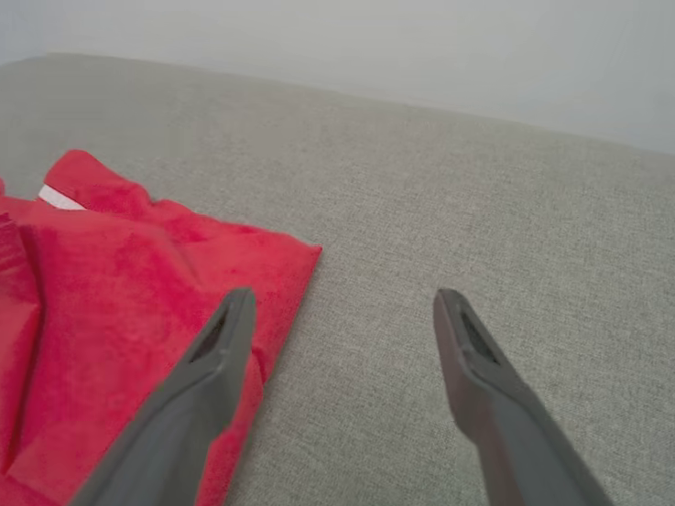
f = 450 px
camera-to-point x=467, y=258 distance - 10 inches
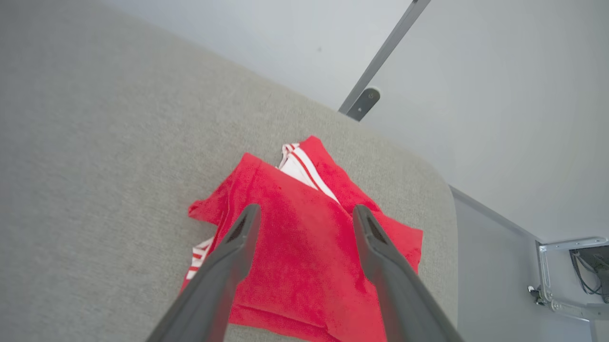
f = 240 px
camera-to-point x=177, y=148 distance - 9 inches
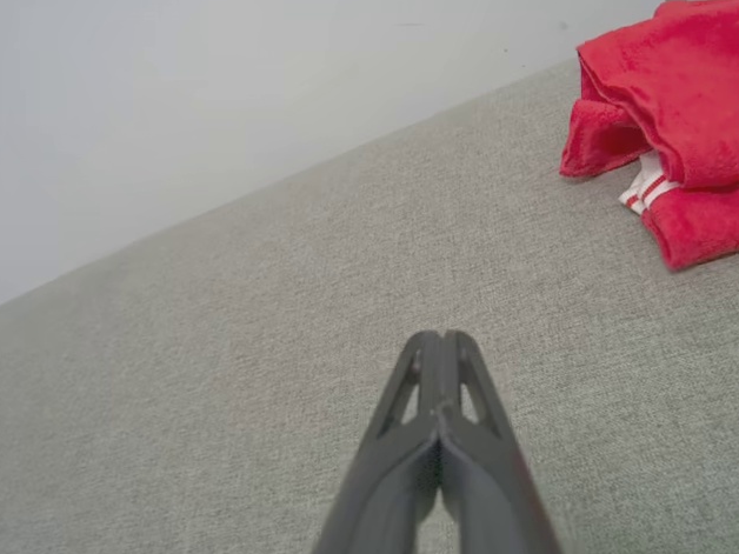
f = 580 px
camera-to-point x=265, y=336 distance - 11 inches
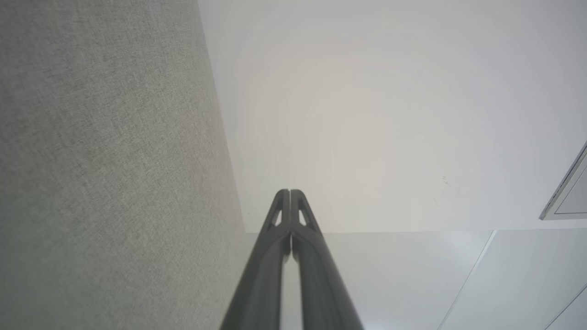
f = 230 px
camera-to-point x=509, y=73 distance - 19 inches
